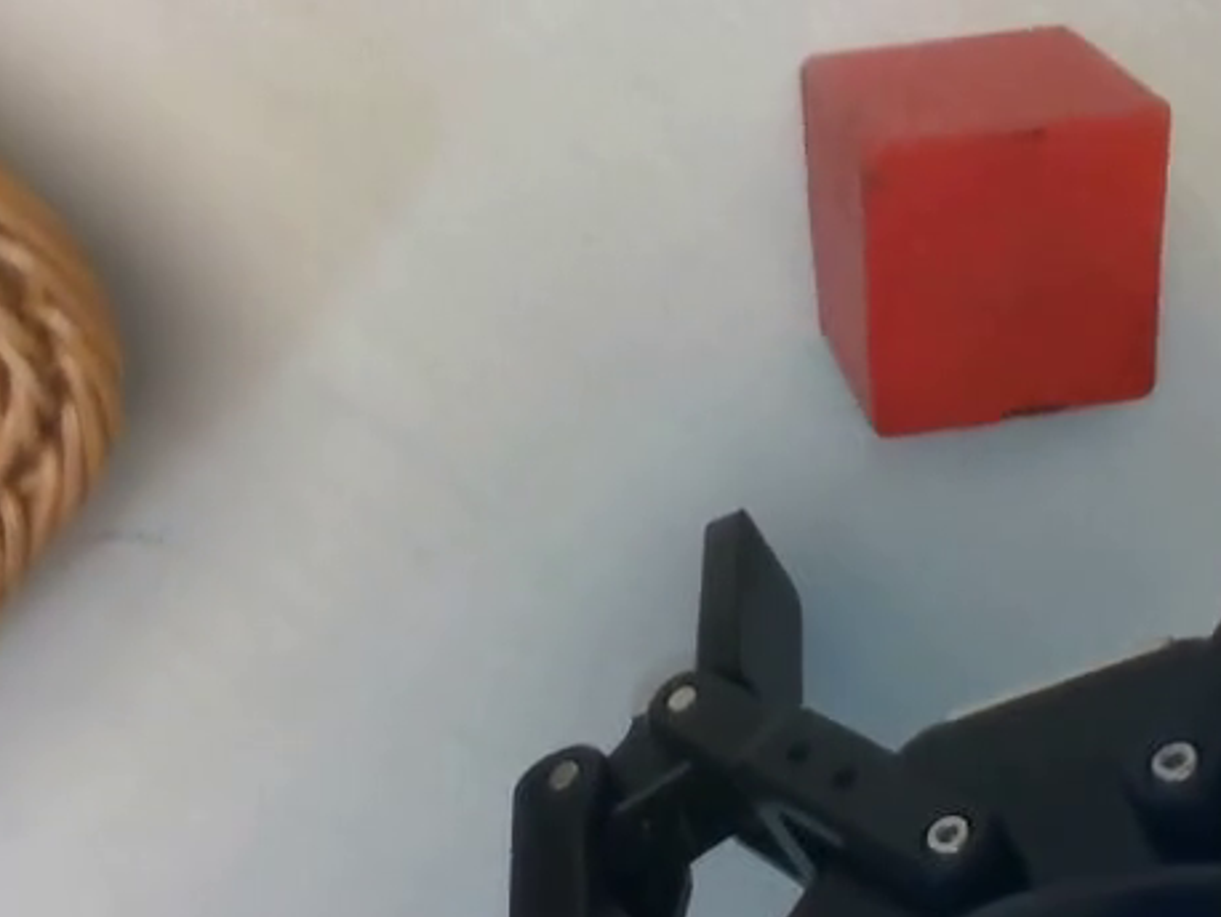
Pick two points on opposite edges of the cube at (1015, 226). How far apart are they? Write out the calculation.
True span ≈ 6.1 cm
Endpoints: (815, 246), (1163, 212)
Span in pixels = √((1163 - 815)² + (246 - 212)²) = 350 px
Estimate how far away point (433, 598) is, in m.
0.324
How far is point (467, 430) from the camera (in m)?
0.306
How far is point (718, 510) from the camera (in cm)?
32.6
